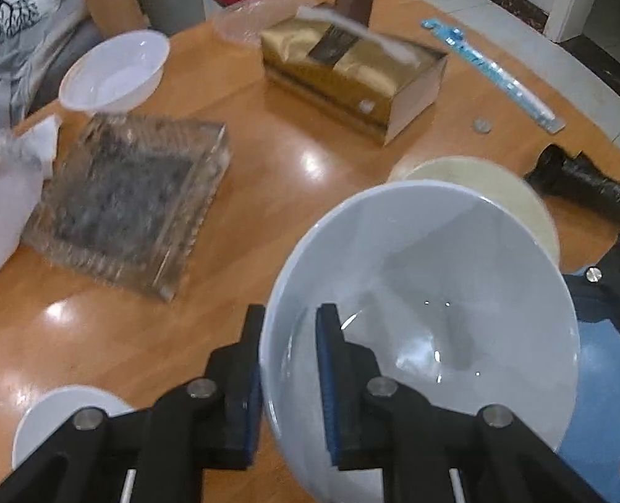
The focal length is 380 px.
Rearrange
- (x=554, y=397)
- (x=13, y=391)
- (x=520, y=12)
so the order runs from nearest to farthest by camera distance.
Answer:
(x=554, y=397)
(x=13, y=391)
(x=520, y=12)

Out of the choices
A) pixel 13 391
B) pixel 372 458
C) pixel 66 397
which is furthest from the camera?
pixel 13 391

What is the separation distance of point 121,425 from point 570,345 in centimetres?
14.8

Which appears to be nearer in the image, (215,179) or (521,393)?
(521,393)

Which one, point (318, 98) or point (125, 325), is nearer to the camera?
point (125, 325)

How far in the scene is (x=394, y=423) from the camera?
0.071 meters

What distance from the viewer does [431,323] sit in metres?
0.158

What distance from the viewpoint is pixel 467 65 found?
0.384 meters

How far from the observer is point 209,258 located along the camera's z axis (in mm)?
289

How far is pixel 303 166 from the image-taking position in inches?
12.78

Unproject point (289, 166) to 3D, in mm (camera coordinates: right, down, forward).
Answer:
(-18, -74, 325)

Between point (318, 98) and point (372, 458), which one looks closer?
point (372, 458)

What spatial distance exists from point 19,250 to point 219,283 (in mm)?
220

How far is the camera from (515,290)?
138mm

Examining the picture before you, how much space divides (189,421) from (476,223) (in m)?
0.118

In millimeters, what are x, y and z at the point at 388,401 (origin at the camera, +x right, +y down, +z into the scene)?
(17, 33, 77)

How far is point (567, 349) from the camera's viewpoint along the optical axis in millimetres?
118

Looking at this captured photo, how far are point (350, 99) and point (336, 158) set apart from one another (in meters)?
0.054

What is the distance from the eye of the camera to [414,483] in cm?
5.6

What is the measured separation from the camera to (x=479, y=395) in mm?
142

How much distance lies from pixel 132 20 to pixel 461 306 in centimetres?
95.7

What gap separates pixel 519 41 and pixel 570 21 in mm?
289

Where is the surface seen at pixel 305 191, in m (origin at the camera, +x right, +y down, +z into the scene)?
(-0.004, -0.050, 0.313)
